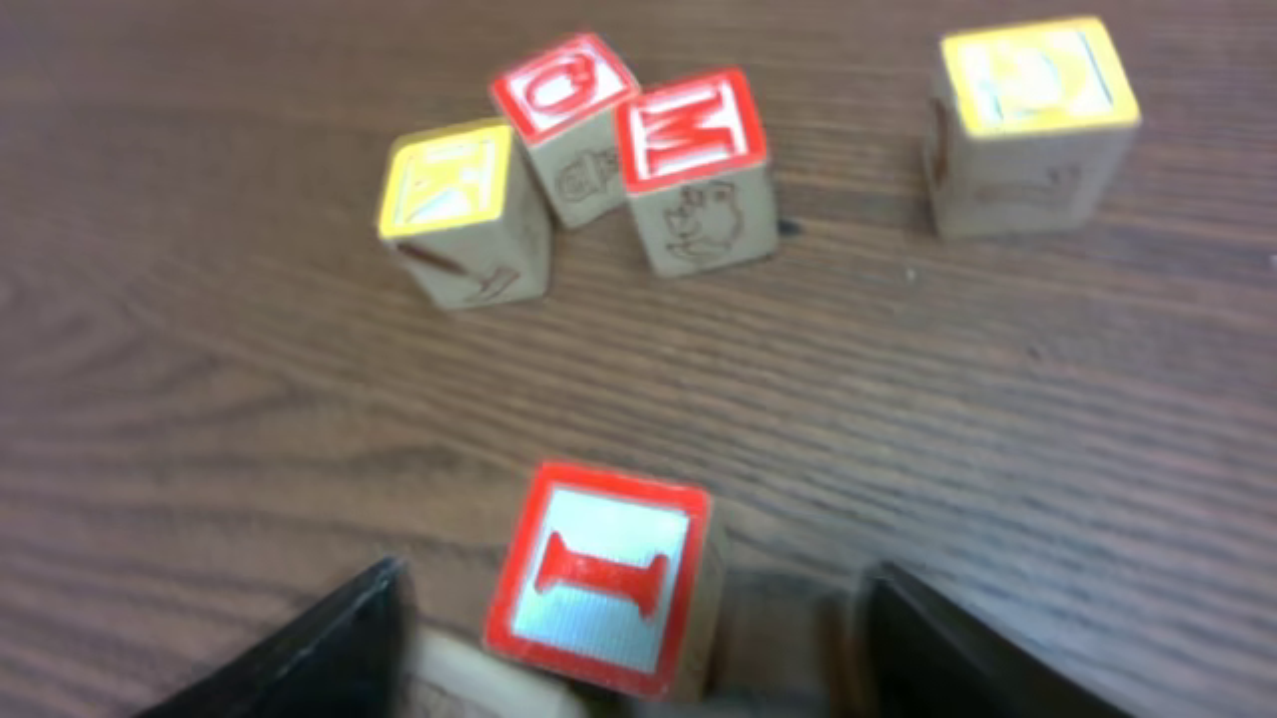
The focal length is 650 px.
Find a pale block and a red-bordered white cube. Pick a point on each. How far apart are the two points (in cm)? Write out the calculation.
Pale block: at (463, 226), depth ≈ 13.9 cm
Red-bordered white cube: at (689, 128), depth ≈ 13.7 cm
Gap across the image ≈ 5.2 cm
Depth gap = 13.9 - 13.7 = 0.2 cm
Distance = √(gap across the image² + depth gap²) = √(5.2² + 0.2²) = 5.2 cm
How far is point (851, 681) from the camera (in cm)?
10.8
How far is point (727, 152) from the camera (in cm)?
13.2
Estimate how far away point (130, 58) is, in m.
0.28
